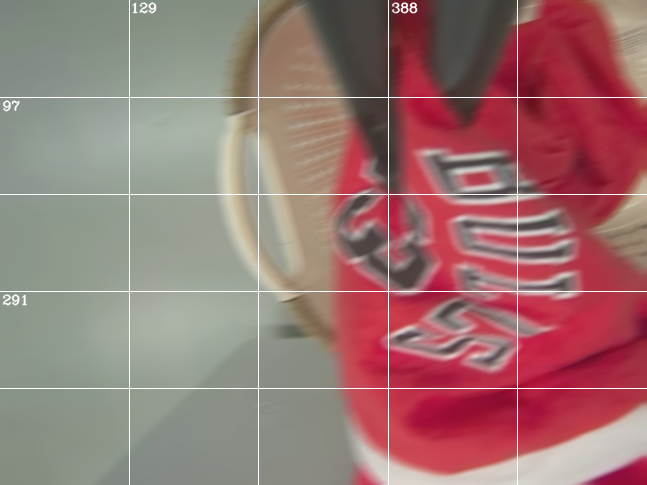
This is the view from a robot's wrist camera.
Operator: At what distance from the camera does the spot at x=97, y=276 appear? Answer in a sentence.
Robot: Seen from the camera, the spot at x=97, y=276 lies at a depth of 21.7 in.
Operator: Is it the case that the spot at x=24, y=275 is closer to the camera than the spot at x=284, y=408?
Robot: No
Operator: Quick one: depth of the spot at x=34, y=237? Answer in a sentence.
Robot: Looking through the camera, the spot at x=34, y=237 is about 22.4 in away.
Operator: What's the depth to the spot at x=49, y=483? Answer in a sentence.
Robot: The distance from the camera to the spot at x=49, y=483 is 30.1 in.
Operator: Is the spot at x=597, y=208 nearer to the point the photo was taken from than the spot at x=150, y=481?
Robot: Yes
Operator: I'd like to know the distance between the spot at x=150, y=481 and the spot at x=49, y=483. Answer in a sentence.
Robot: The spot at x=150, y=481 and the spot at x=49, y=483 sit about 25.2 in from each other.
